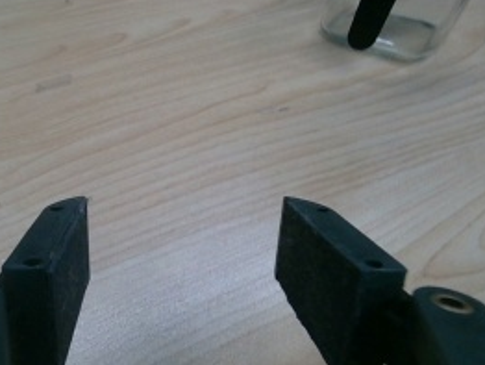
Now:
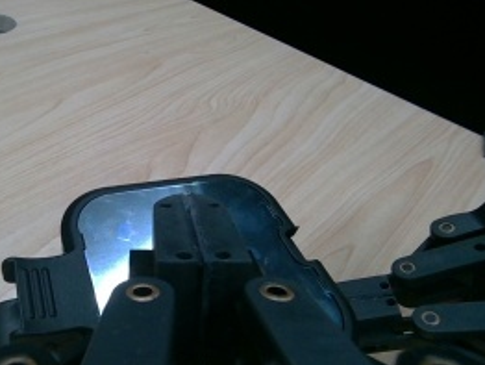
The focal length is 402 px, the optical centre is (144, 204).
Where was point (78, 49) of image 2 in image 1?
out of view
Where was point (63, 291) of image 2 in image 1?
moved
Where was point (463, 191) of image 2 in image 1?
out of view
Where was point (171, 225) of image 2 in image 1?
on the gripper
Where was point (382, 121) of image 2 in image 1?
out of view
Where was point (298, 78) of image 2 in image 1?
out of view
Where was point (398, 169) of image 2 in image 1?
out of view
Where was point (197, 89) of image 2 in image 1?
out of view
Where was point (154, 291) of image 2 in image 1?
on the gripper
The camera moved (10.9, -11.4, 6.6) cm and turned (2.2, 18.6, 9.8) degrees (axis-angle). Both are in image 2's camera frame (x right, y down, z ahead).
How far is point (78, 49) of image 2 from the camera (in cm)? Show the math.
Same point in image 1: out of view, so can't triangulate
Depth by eye ≈ 37.9 cm
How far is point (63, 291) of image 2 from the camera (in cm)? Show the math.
Same point in image 1: it moved, so can't triangulate
Depth by eye ≈ 9.1 cm
